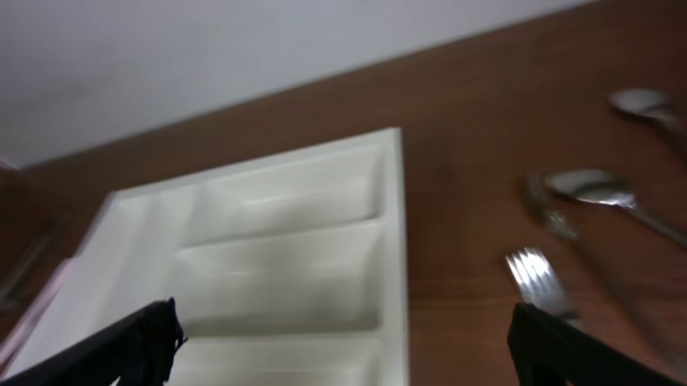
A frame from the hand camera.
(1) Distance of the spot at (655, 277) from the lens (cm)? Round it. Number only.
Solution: 26
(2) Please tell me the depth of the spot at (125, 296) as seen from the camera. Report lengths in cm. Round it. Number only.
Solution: 44
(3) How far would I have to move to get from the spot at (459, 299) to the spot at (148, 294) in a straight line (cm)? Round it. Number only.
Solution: 36
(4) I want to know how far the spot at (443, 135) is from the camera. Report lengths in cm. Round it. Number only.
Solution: 42
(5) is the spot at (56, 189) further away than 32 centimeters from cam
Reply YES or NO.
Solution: YES.
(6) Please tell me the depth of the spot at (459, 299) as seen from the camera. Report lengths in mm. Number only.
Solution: 296
